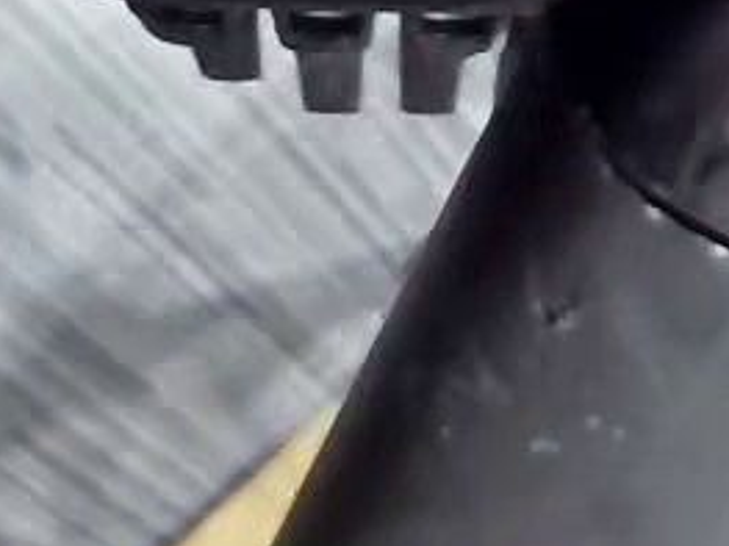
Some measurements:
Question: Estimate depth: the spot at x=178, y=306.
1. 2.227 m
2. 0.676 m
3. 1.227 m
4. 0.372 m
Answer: 2. 0.676 m

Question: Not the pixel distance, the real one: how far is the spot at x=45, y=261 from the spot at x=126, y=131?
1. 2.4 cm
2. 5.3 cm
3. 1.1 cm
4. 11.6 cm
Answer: 4. 11.6 cm

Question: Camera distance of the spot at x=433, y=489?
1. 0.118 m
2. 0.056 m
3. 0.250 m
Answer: 2. 0.056 m

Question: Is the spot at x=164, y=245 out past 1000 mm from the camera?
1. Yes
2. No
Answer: 2. No

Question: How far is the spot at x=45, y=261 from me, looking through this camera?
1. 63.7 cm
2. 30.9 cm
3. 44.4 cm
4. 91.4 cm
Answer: 1. 63.7 cm

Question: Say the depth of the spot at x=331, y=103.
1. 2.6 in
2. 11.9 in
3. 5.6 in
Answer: 3. 5.6 in

